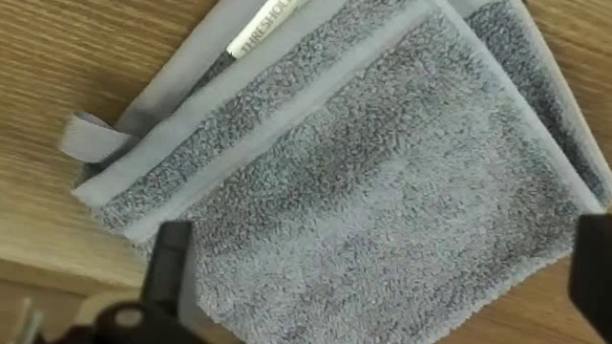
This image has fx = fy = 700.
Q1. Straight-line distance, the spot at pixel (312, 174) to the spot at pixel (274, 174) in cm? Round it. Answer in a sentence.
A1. distance from the spot at pixel (312, 174) to the spot at pixel (274, 174) is roughly 2 centimetres

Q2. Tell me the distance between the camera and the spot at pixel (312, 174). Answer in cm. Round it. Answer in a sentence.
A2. The distance between the camera and the spot at pixel (312, 174) comes out to 34 centimetres.

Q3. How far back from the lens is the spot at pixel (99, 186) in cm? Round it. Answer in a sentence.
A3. The spot at pixel (99, 186) appears at a camera distance of 32 centimetres.

